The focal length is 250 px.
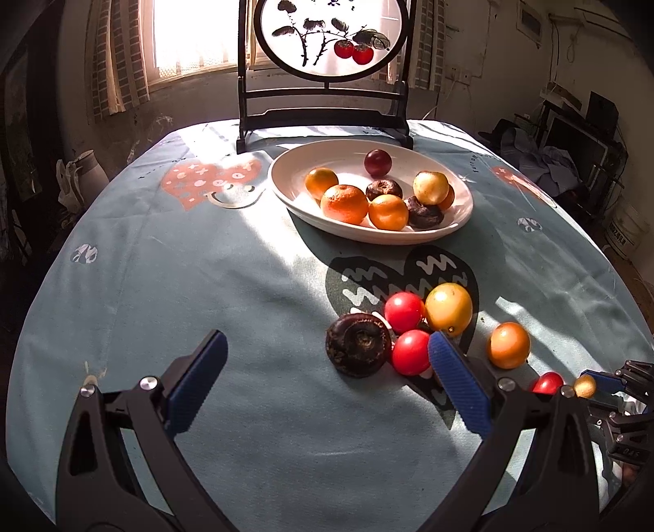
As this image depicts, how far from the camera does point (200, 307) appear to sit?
180mm

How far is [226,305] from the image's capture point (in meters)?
0.18

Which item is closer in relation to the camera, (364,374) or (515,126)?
(364,374)

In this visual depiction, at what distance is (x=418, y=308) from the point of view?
166 millimetres

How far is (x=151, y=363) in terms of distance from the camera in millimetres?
140

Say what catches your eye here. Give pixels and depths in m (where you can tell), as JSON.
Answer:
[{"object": "dark wrinkled fruit", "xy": [359, 350], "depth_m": 0.148}, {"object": "dark stand", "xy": [325, 119], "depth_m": 0.474}, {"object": "orange", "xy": [509, 345], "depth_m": 0.137}, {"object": "yellow fruit", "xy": [449, 309], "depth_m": 0.157}, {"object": "white oval plate", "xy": [282, 192]}]

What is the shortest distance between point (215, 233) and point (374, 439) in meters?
0.23

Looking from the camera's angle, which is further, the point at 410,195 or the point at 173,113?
the point at 173,113

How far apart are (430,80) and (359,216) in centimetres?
101.6

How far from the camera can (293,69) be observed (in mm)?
400

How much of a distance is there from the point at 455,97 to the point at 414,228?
123.9cm

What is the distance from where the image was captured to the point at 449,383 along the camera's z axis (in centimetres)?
8.6

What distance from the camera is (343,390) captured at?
14.5 cm

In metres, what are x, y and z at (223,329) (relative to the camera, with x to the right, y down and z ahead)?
(-0.077, 0.051, 0.170)

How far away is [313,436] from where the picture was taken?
0.12 meters

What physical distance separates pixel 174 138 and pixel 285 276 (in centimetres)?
54.8

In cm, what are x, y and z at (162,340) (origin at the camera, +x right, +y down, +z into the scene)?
(-12.7, 6.2, 15.5)
